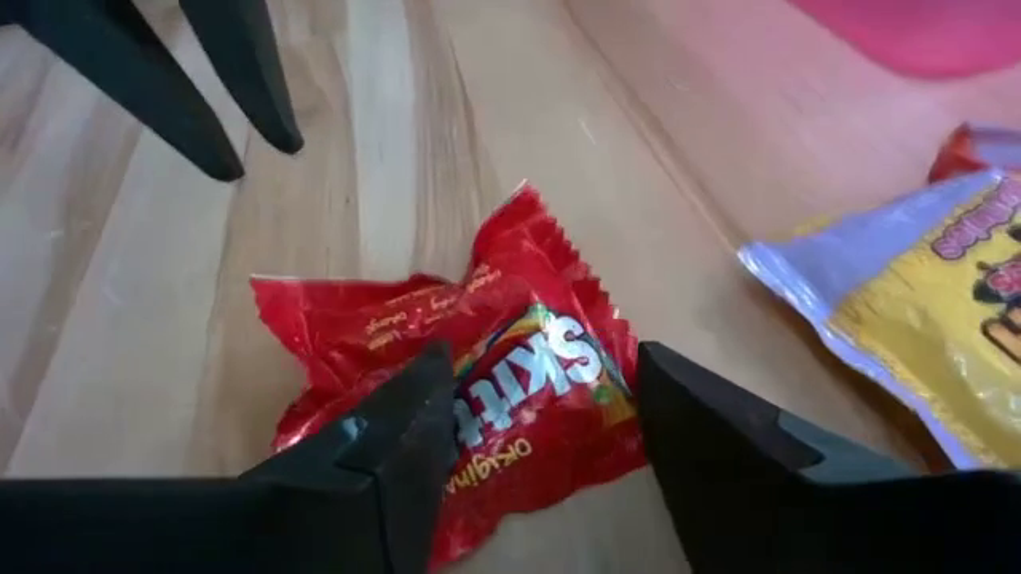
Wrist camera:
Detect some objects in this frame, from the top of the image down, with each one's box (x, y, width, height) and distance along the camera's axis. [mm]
- yellow purple candy bag: [740, 171, 281, 298]; 102 mm
- red candy wrapper: [252, 187, 394, 381]; 105 mm

